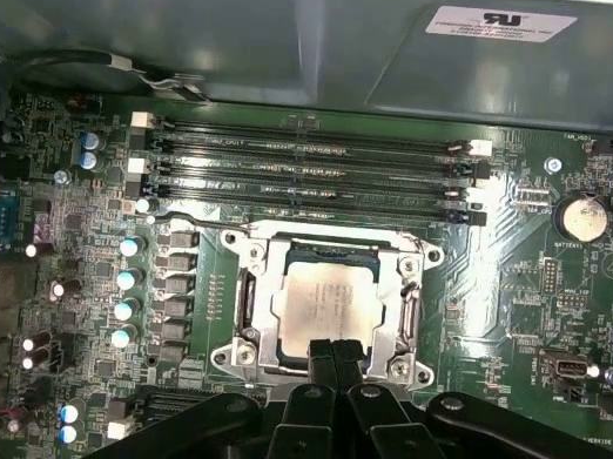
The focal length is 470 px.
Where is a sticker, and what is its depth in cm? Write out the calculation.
Location: (462, 21)
Edges: (432, 19), (563, 30)
Size in pixels = √((563 - 432)² + (30 - 19)²) = 131 px
True size ≈ 3.1 cm
Distance = focal length · true size / size in pixels = 470 · 3.1 / 131 = 11.1 cm
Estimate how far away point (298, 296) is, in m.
0.208
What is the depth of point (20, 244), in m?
0.217
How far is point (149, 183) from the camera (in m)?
0.205
